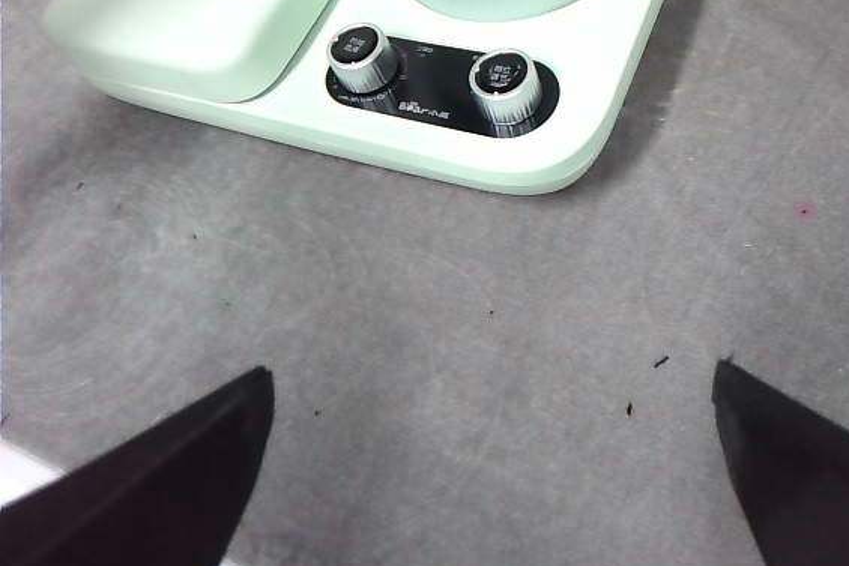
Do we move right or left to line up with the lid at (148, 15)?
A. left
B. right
A
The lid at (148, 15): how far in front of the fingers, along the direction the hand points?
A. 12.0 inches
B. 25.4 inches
A
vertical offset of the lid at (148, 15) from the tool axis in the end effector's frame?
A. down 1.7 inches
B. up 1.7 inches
B
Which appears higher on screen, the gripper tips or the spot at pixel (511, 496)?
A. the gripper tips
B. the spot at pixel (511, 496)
A
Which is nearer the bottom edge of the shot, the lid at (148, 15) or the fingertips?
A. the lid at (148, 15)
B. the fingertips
B
